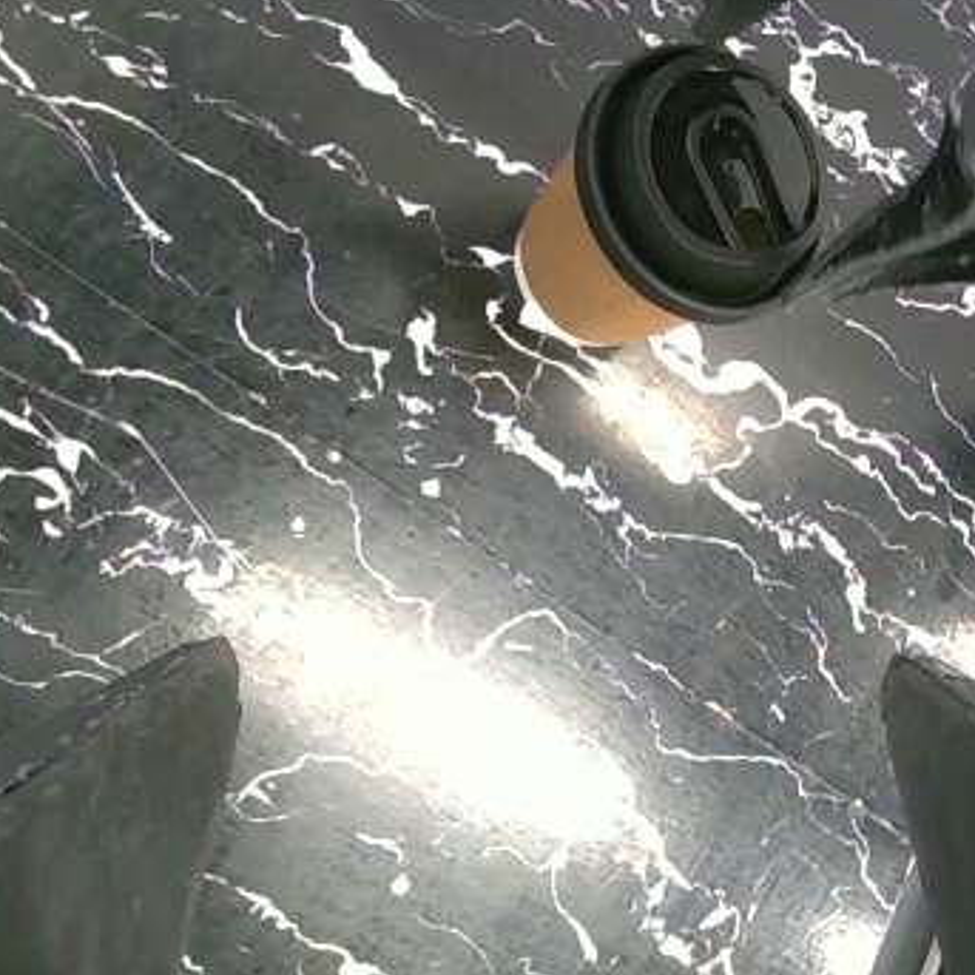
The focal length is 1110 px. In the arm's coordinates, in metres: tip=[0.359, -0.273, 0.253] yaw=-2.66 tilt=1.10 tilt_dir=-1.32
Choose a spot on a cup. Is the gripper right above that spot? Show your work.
Cup: pixel (663, 197)
Going straight down, the gripper lands at: (268, 707)
Gap right in the picture ≈ 0.089 m
Gap up in the picture ≈ 0.151 m
Picture right, in the arm's axes = (cos(yaw), sin(yaw)) = (cos(-2.66), sin(-2.66)) = (-0.886, -0.463)
Picture up, in the arm's axes = (-sin(yaw), cos(yaw)) = (0.463, -0.886)
Move = gap right × picture right + gap up × picture up = 0.089 × (-0.886, -0.463) + 0.151 × (0.463, -0.886) = (-0.009, -0.175) m
New position = tip + move = (0.359, -0.273) + (-0.009, -0.175) = (0.350, -0.448) m
Distance to move = √((-0.009)² + (-0.175)²) = 0.175 m
Lined up (within 0.02 m)? 0.175 ≥ 0.02, so no
